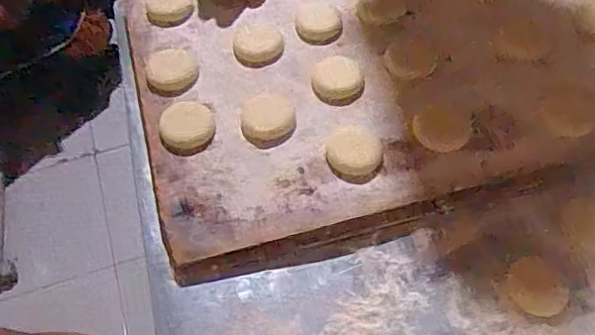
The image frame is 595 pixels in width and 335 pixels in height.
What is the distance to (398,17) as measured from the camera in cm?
73.3

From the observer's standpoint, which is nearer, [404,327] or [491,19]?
[404,327]

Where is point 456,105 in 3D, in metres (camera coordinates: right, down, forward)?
(0.183, -0.071, 0.653)

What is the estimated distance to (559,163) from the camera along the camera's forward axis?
612mm

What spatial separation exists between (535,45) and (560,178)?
19.9 cm

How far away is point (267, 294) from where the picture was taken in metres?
0.55

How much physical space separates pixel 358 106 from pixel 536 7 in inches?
11.60

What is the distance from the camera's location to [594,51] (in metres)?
0.70

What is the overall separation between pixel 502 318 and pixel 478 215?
105mm

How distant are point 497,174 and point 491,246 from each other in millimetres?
80

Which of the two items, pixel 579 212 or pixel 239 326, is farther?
pixel 579 212

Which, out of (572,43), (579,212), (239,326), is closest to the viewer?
(239,326)

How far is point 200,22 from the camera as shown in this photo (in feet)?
2.36

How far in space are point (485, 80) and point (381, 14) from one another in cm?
16.0

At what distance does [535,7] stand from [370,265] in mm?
423

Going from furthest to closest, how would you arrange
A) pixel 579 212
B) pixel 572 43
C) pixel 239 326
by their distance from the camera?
pixel 572 43 → pixel 579 212 → pixel 239 326

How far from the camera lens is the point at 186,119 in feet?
2.06

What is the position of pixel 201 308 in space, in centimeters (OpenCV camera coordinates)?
(-9.1, 13.5, 54.2)

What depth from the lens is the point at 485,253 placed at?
1.871 feet

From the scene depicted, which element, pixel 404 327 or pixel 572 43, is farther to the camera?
pixel 572 43

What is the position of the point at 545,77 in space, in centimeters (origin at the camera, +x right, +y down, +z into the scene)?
(29.7, -10.7, 68.1)

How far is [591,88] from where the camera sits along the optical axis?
0.67 meters

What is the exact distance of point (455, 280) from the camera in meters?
0.56
